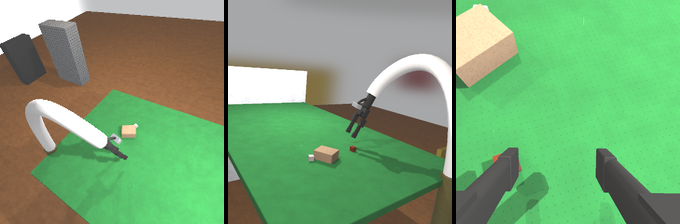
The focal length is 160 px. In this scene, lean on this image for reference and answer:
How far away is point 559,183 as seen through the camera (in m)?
0.202

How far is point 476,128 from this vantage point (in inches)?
8.40

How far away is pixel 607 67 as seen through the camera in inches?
10.72

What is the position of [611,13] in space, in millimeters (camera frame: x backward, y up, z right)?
(-320, 187, 81)

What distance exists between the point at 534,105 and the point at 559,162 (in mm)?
86

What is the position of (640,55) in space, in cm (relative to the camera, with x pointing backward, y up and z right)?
(-28.9, 9.5, 12.1)

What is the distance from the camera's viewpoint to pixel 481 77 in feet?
0.783

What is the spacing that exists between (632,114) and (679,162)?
0.084m

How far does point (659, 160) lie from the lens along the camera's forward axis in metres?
0.226

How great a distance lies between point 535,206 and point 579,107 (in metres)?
0.139

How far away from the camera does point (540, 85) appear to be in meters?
0.248

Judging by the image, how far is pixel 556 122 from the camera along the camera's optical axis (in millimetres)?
229

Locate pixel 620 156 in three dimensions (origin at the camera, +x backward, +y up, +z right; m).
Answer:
(-0.223, -0.058, 0.068)

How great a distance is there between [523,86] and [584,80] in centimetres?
9.4

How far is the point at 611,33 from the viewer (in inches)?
11.81

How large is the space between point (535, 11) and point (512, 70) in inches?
5.26

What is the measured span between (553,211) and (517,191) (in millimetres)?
48

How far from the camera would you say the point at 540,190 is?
196 mm
